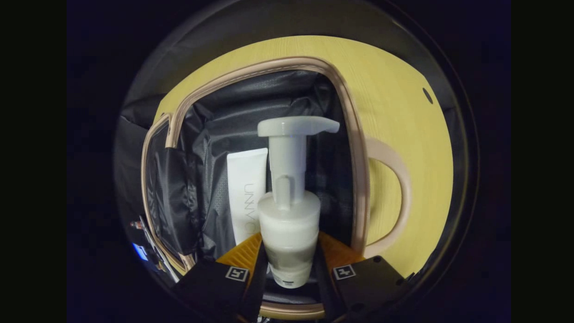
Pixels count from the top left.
Point (279, 251) or point (248, 161), which one's closer? Answer in a sentence. Answer: For point (248, 161) versus point (279, 251), closer to the camera is point (279, 251).
The white pump bottle located at (289, 214) or point (363, 140), which one's closer? Answer in a sentence. Answer: For point (363, 140) versus the white pump bottle located at (289, 214), closer to the camera is the white pump bottle located at (289, 214).
What's the depth to point (277, 200)? Answer in a sentence. Answer: Looking through the camera, point (277, 200) is about 0.09 metres away.
Checking: how far is point (321, 243) from my camera right now? Answer in a sentence. Answer: The camera depth at point (321, 243) is 0.10 metres.
what's the real distance point (279, 251) to point (265, 219)
Answer in a sentence. Answer: The segment joining point (279, 251) and point (265, 219) has a length of 0.03 metres.
What's the depth to point (265, 219)? Answer in a sentence. Answer: Point (265, 219) is at a depth of 0.09 metres.
What's the distance to point (355, 176) from the camera position? Answer in a sentence. Answer: Point (355, 176) appears at a camera distance of 0.11 metres.
